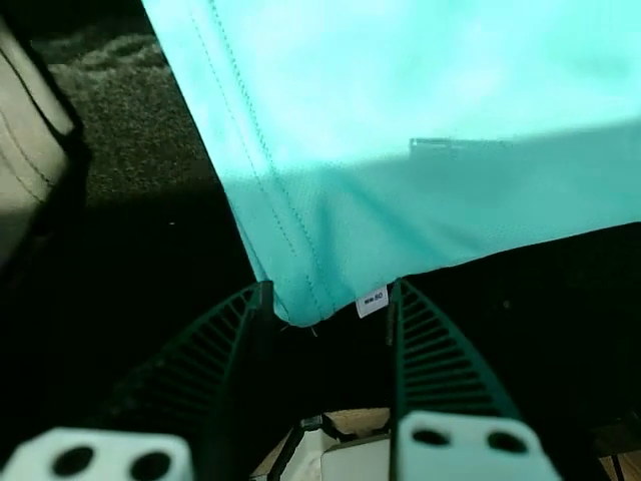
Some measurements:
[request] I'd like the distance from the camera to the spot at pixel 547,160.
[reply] 16.3 centimetres
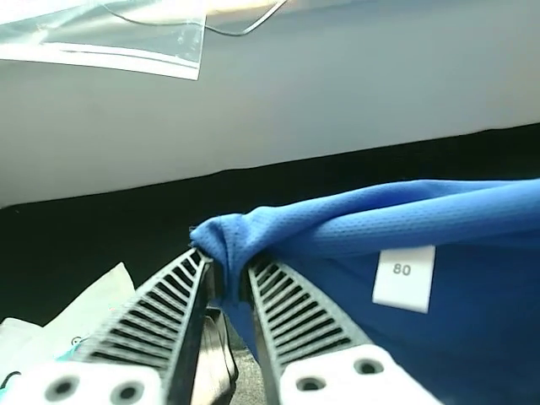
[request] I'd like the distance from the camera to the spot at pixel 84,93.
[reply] 58.6 centimetres
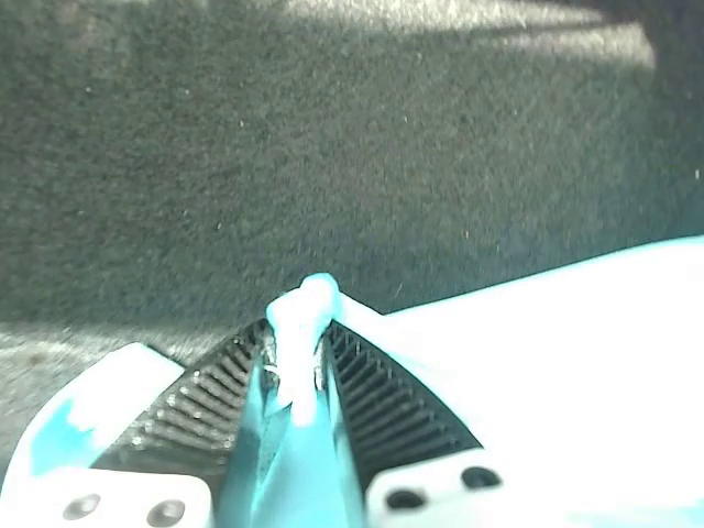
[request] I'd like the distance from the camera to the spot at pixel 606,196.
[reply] 16.0 centimetres
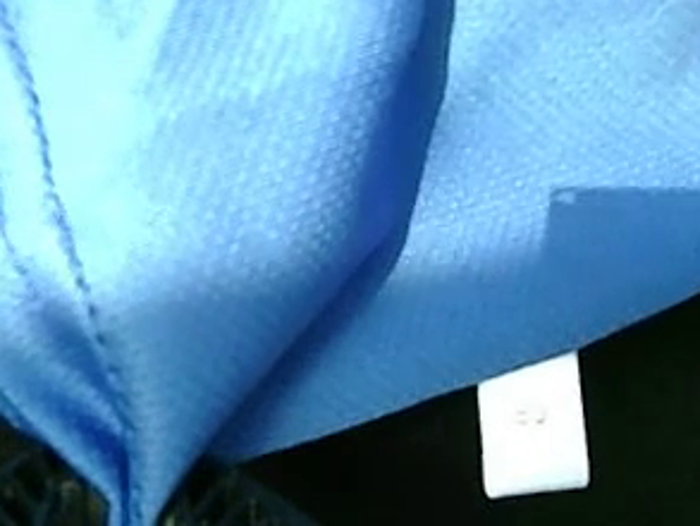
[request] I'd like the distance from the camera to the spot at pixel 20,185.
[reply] 12.5 centimetres
